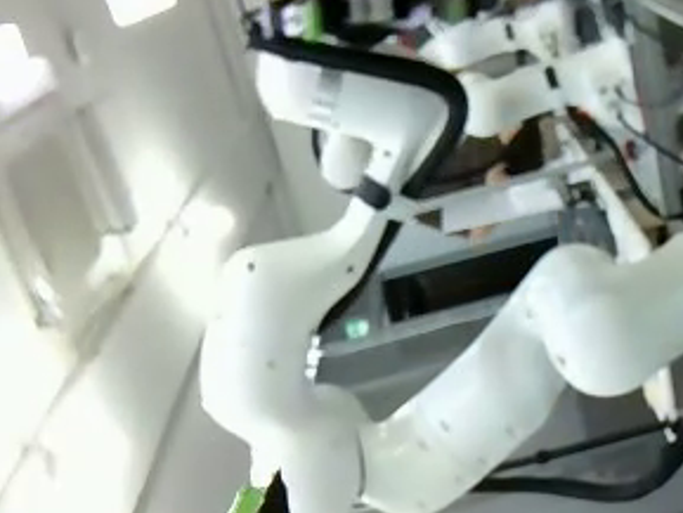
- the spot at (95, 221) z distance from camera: 3.06 metres
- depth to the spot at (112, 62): 3.56 metres
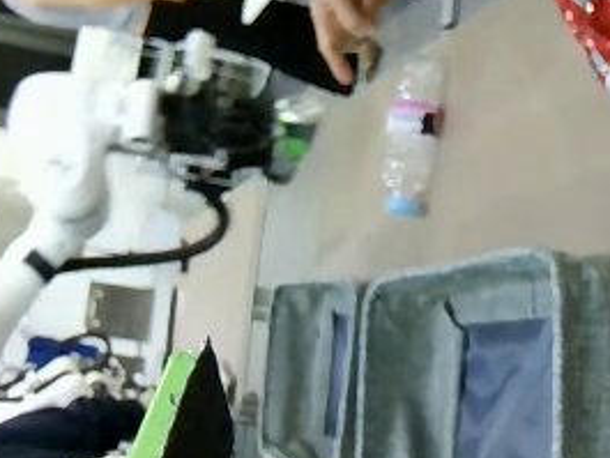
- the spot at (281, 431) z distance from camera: 1.07 metres
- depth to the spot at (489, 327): 0.70 metres
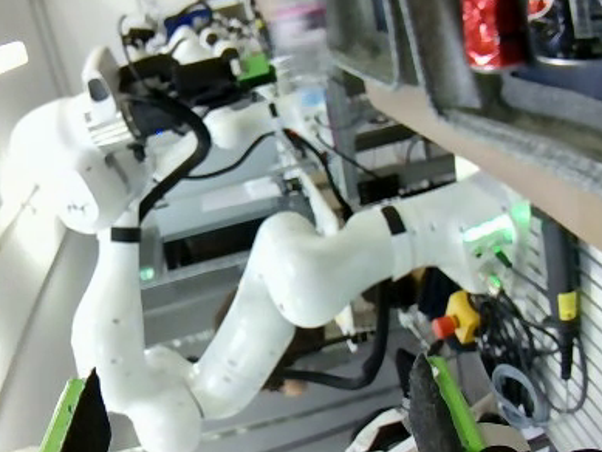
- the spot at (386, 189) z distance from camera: 2.13 metres
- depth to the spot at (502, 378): 0.95 metres
